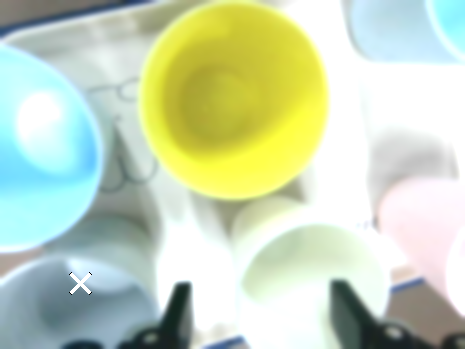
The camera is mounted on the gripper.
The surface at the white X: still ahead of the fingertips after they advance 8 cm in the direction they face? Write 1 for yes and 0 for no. 0
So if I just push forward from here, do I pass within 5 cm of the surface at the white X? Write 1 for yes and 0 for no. 0
